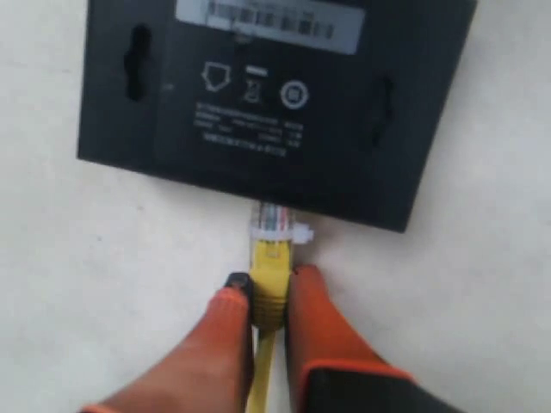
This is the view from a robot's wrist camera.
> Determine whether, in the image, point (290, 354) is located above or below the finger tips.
below
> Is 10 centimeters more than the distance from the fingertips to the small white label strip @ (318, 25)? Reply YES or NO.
YES
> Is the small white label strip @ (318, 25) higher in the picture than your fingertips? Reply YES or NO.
YES
